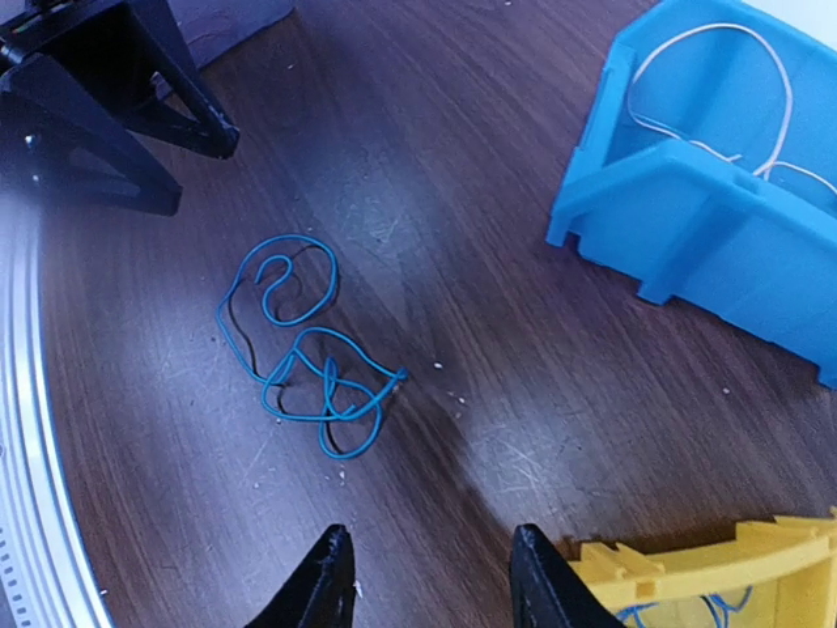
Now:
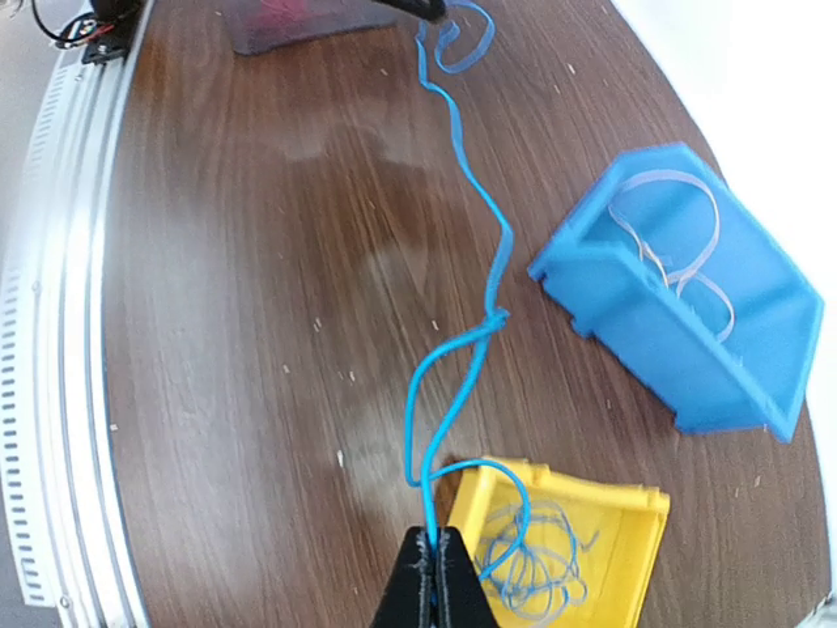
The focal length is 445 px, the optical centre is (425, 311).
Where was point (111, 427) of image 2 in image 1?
[102, 592]
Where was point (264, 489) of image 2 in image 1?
out of view
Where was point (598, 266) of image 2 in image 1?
[645, 189]
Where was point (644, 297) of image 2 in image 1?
[737, 214]
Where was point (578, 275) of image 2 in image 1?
[621, 216]
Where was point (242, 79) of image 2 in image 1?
hidden
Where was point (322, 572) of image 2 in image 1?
out of view
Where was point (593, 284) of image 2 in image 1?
[648, 222]
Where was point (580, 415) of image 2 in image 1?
[690, 422]
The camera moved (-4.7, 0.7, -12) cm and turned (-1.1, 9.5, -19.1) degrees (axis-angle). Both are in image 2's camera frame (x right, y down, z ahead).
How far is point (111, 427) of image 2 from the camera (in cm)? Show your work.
In image 1: (102, 592)
Lens distortion: too large to triangulate
Depth ≈ 27.9 cm
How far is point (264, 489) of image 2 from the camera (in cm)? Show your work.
In image 1: out of view, so can't triangulate
Depth ≈ 28.8 cm
